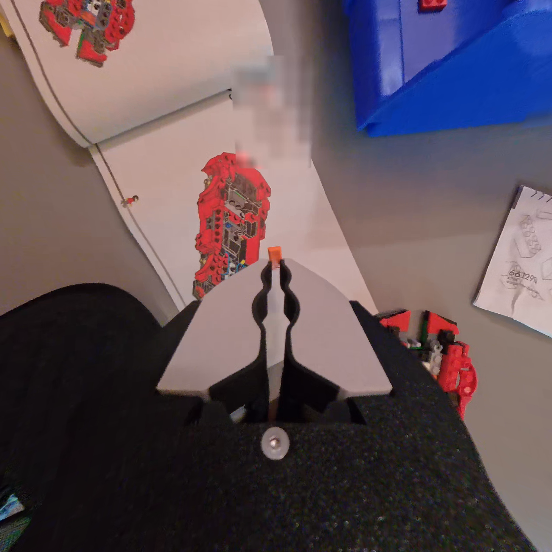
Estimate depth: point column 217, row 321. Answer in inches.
About 3.4in.
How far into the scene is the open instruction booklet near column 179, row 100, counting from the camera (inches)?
About 5.7in.
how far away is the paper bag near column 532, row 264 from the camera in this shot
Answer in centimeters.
About 17.4cm.
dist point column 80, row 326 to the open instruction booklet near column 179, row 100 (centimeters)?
About 14.9cm.
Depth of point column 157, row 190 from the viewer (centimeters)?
About 15.9cm.
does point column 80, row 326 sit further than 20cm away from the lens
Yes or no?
No.
